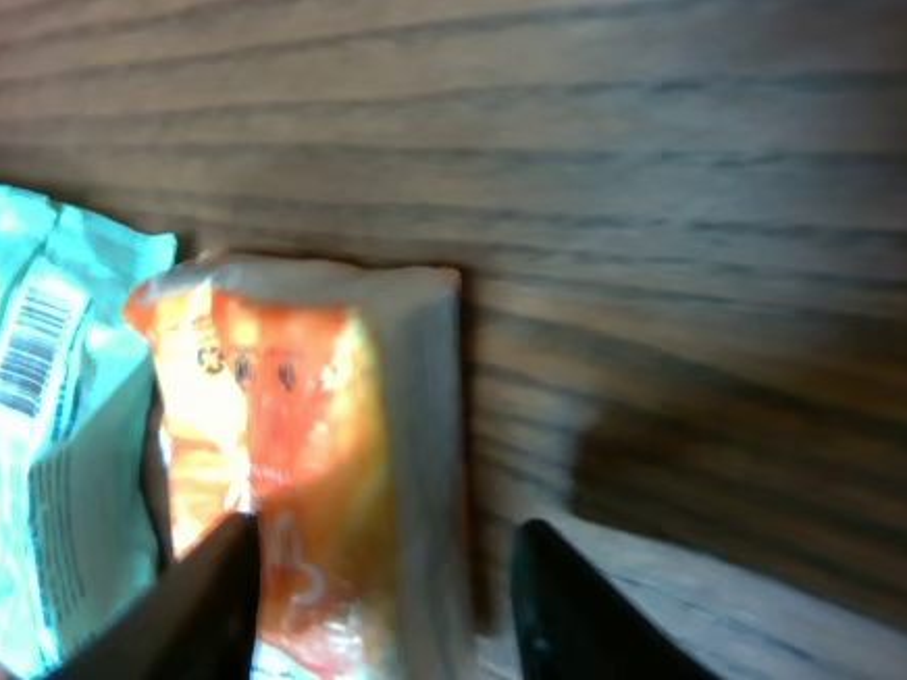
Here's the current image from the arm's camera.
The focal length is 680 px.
Query: Lining up with the teal packet located at (9,271) — what's the left/right and up/down move for the gripper? No need to be exact.
Result: 8 centimetres to the left and 2 centimetres up
Query: how far do my fingers have to go to hit the printed barcode located at (46,315), each way
No need to be exact.
Result: 7 centimetres to the left, 2 centimetres up and 4 centimetres forward
Query: gripper pushed 3.7 centimetres where it points... still short of the teal packet located at (9,271)? Reply YES or NO.
Result: YES
